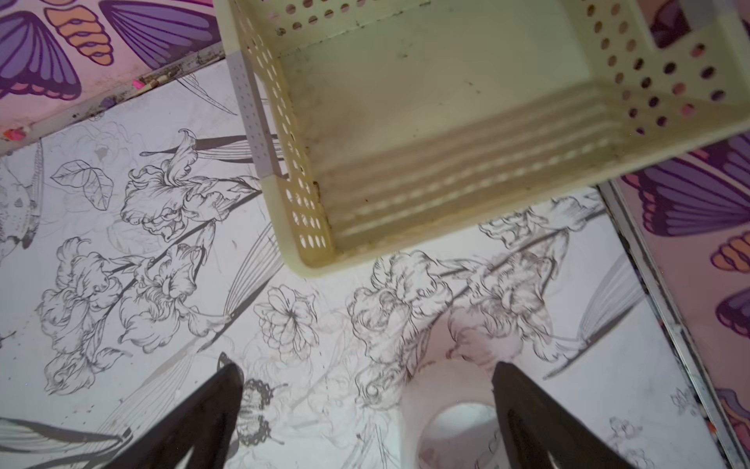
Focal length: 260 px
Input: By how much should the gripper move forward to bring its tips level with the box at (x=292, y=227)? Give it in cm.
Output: 8.3 cm
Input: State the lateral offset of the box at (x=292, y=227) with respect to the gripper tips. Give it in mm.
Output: left by 47 mm
